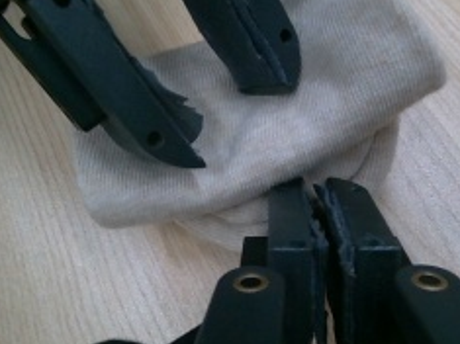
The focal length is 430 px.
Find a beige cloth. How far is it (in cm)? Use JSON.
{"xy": [316, 133], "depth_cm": 8.5}
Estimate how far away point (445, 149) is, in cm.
12.1
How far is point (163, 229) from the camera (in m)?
0.118
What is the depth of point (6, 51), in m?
0.148
